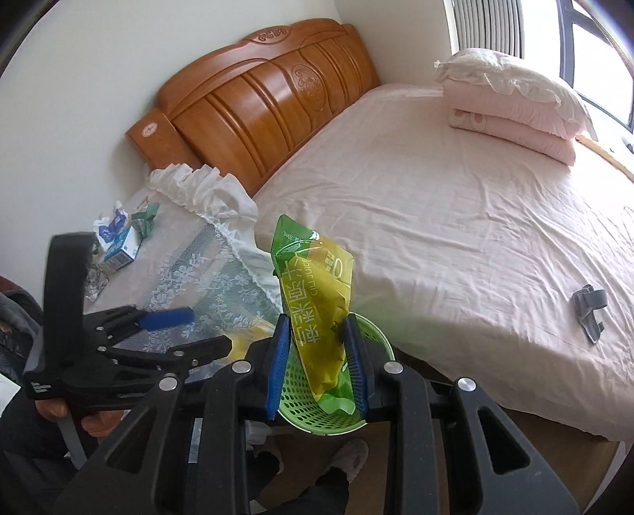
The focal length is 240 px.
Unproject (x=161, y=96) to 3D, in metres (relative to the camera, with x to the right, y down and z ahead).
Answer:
(-0.523, -0.553, 0.555)

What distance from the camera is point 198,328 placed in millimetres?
383

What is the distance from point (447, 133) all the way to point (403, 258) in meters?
0.680

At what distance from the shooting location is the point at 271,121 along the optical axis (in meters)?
0.849

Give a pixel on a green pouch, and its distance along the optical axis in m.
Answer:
[317,300], 0.122 m

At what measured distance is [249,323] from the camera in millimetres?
464

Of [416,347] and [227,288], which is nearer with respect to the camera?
[227,288]

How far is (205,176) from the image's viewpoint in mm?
411

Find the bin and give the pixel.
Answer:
(380, 337)

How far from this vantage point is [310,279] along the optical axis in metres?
0.122

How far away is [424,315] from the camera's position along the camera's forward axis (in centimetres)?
47.9

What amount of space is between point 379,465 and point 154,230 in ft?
3.429

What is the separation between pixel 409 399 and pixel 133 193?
3.164 feet

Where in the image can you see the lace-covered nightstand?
(178, 269)

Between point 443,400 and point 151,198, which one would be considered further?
point 151,198

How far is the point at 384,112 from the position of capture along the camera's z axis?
103.2cm

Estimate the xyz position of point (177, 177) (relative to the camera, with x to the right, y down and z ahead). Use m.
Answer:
(-0.329, -0.197, 0.486)

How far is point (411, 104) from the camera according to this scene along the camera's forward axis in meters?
1.028

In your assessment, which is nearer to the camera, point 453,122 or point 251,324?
point 251,324

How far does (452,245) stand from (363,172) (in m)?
0.410
